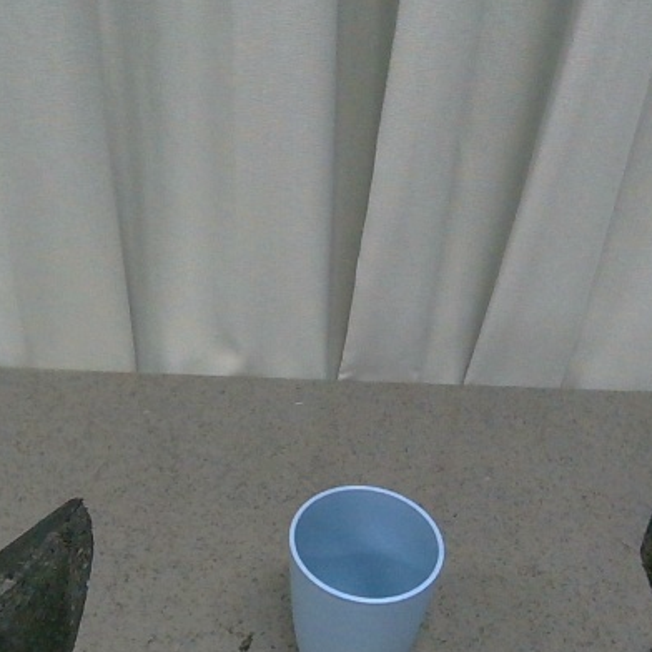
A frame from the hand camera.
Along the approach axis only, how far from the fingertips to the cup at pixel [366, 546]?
21.5 centimeters
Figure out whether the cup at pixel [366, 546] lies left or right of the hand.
Right
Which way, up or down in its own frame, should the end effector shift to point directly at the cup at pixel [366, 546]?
Down
